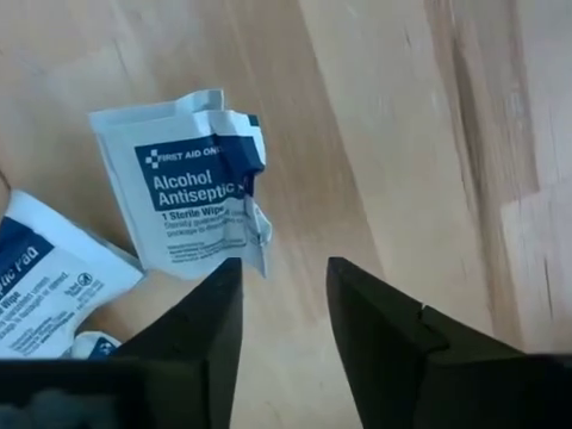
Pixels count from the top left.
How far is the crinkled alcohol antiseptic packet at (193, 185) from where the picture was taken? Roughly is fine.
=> 4 inches
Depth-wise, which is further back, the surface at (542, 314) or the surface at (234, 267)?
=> the surface at (542, 314)
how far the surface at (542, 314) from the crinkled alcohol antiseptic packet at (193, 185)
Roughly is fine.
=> 6 inches
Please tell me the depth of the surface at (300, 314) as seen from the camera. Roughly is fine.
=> 5 inches
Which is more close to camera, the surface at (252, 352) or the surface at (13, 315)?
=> the surface at (13, 315)
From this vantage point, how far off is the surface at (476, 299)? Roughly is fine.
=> 6 inches
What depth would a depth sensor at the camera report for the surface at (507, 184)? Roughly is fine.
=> 5 inches
